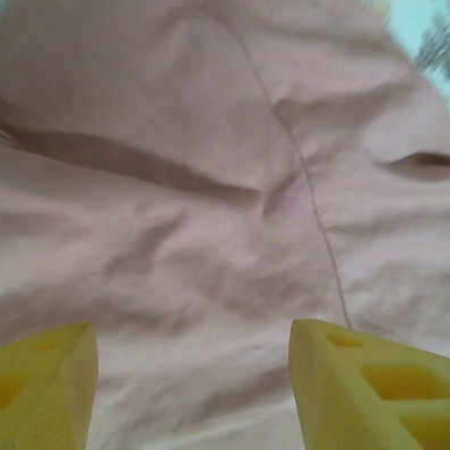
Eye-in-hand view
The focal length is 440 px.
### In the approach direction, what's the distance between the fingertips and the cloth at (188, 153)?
about 0.103 meters

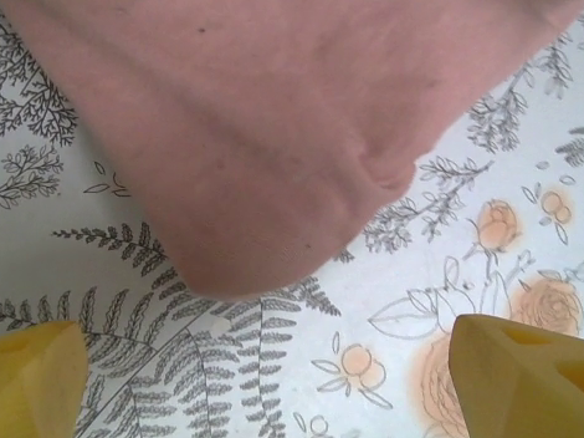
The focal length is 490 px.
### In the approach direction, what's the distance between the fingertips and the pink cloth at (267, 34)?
about 0.086 meters

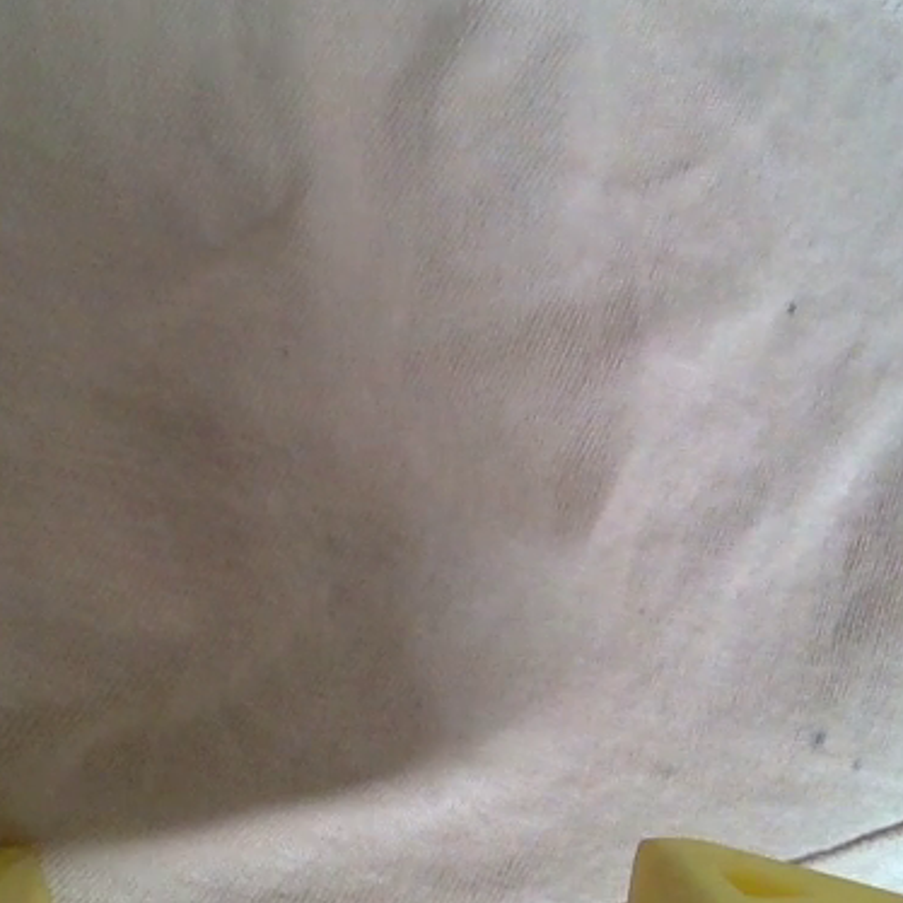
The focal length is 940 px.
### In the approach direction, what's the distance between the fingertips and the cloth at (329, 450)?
about 0.032 meters

